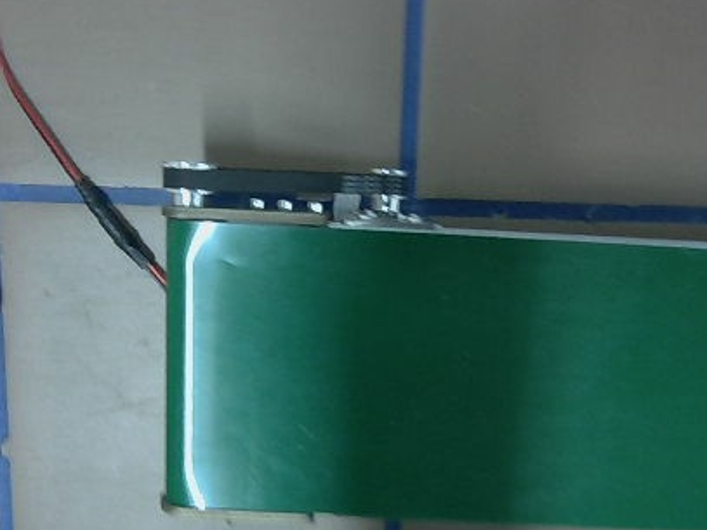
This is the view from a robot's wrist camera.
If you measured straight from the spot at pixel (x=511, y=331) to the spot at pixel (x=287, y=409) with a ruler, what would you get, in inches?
4.7 in.

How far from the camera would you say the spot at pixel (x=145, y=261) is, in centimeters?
45.8 cm.

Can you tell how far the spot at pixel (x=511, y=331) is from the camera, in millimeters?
402 mm.

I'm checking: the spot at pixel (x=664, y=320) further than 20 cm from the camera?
Yes.

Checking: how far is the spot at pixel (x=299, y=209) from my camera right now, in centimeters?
39.6 cm.

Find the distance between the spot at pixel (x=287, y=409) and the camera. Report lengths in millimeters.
402 mm.

